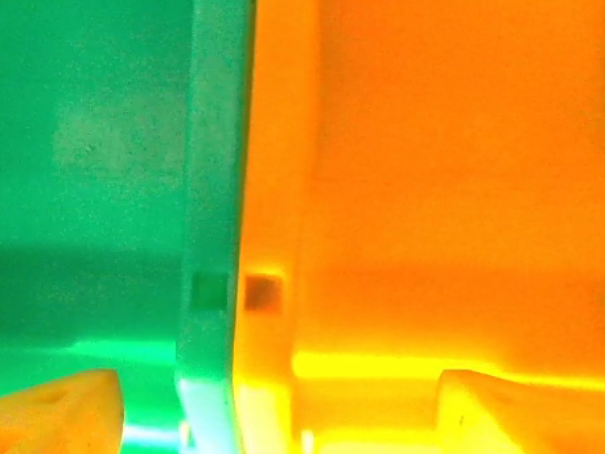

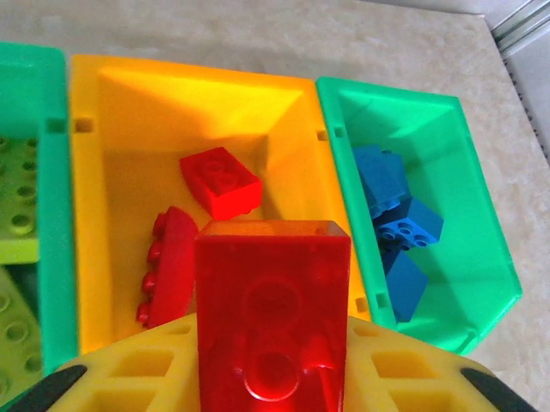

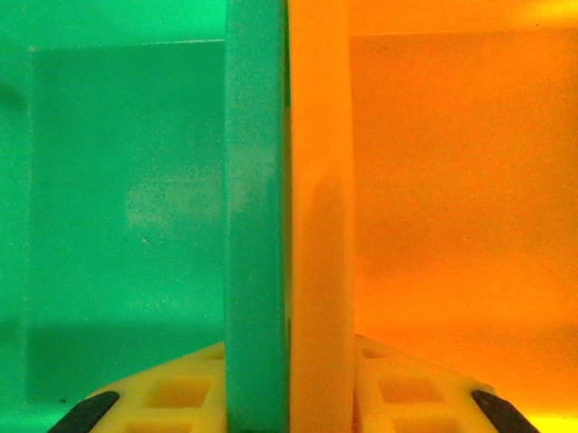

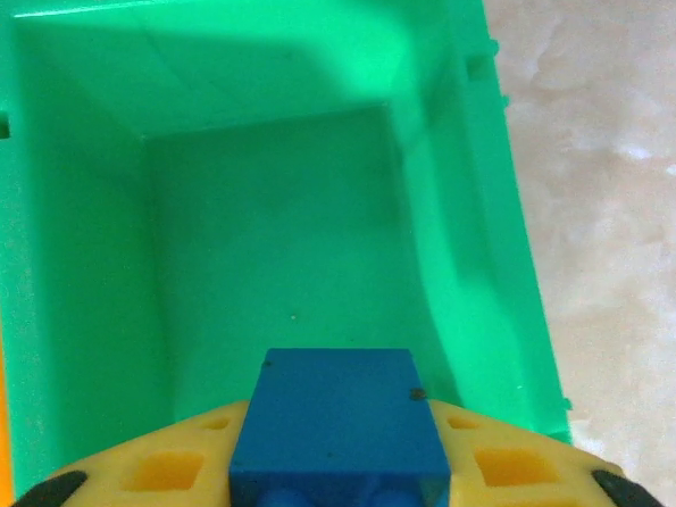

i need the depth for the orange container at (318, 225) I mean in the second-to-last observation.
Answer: Around 57 mm
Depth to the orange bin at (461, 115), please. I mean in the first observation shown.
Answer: Around 165 mm
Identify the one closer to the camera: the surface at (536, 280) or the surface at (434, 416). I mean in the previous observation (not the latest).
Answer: The surface at (434, 416)
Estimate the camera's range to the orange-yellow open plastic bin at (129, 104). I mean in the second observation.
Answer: Around 160 mm
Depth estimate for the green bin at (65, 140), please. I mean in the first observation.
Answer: Around 166 mm
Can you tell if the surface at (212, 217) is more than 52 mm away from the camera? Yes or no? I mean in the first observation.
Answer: Yes
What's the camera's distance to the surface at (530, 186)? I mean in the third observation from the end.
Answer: Around 391 mm
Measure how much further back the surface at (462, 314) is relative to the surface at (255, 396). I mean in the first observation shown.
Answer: Around 72 mm
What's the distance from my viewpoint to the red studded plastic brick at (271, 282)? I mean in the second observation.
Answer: Around 65 mm
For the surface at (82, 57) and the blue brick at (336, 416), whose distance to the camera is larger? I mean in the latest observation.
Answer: The surface at (82, 57)
